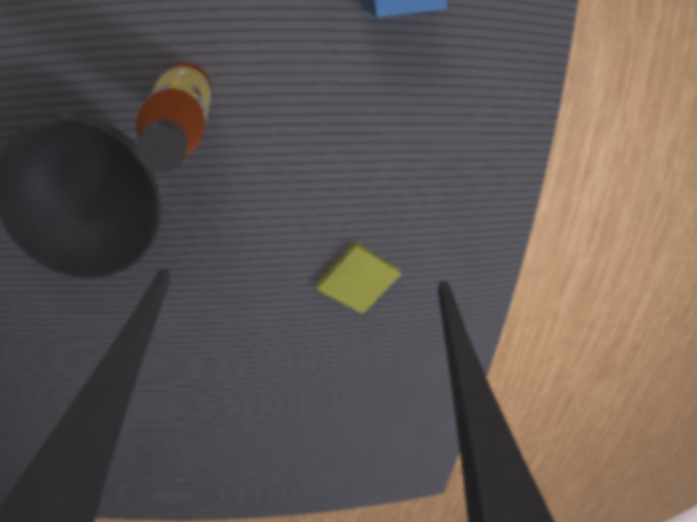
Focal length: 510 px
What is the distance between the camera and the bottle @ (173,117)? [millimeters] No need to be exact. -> around 290 millimetres
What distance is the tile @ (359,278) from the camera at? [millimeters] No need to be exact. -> around 518 millimetres
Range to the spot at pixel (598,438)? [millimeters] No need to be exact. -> around 2442 millimetres
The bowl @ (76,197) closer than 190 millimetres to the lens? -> no
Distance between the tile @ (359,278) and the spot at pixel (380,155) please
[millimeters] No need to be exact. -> around 130 millimetres
